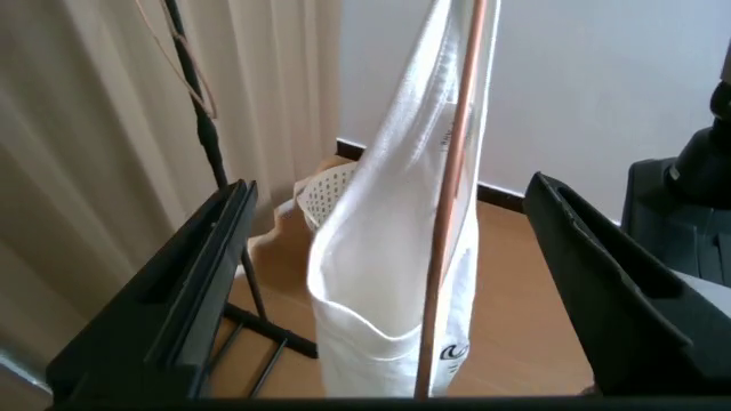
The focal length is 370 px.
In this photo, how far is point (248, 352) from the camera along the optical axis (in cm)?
120.3

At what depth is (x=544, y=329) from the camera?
4.371 feet

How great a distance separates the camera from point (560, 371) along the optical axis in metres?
1.23

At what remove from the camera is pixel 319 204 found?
1353 millimetres

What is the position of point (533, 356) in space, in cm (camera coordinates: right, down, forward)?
(58.9, 51.8, 126.5)

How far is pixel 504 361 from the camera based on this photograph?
1254mm

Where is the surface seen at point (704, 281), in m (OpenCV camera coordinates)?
(0.355, 0.078, 0.381)

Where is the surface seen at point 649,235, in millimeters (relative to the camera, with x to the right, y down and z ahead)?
(337, 35, 431)

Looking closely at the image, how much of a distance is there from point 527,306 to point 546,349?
0.550 feet

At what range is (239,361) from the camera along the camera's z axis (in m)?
1.18

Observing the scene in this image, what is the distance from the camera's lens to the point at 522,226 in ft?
5.52

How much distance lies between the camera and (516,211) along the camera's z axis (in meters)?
1.75

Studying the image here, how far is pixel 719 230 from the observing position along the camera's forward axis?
0.43m
